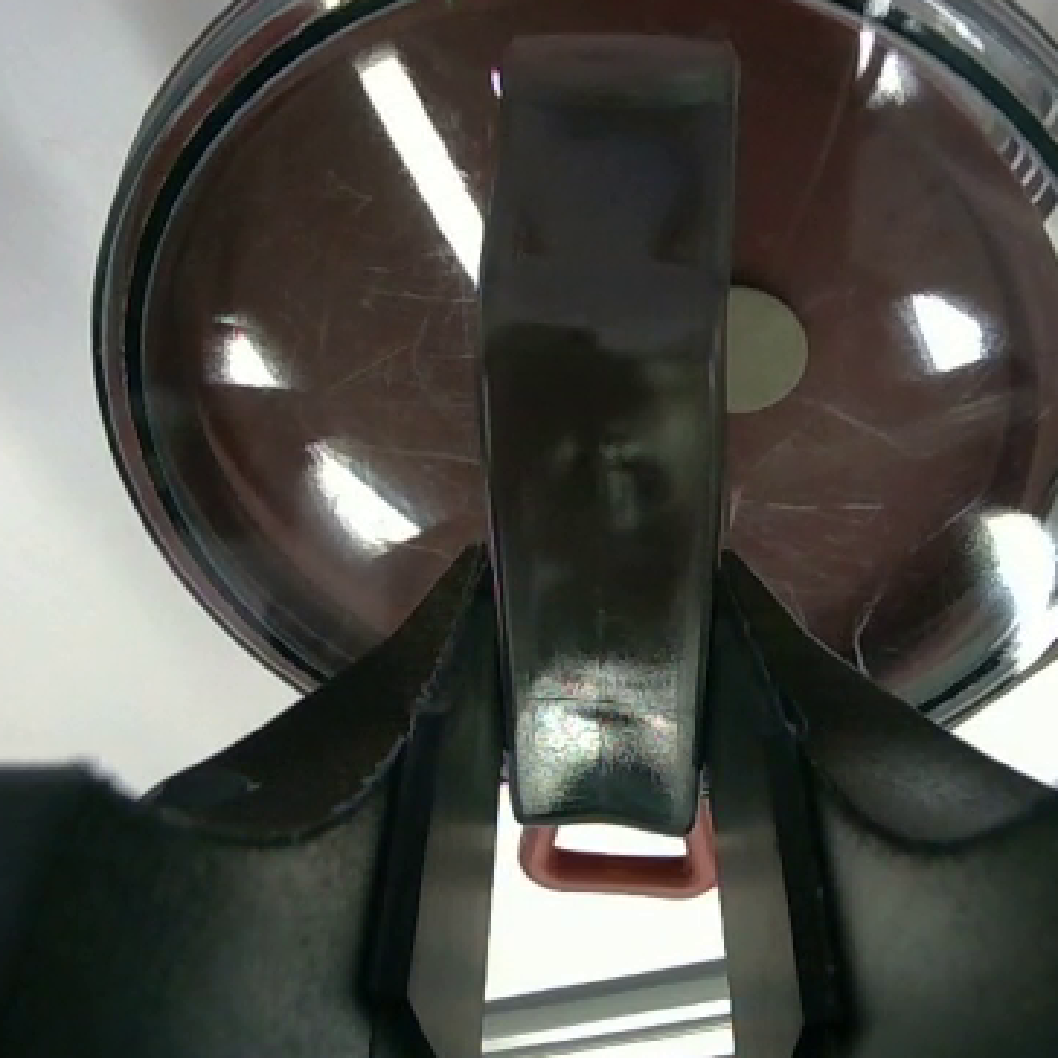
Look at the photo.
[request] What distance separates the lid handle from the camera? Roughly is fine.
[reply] Around 105 mm.
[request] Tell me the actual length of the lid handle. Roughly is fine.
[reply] Around 87 mm.
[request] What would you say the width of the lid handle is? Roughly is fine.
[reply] Around 23 mm.
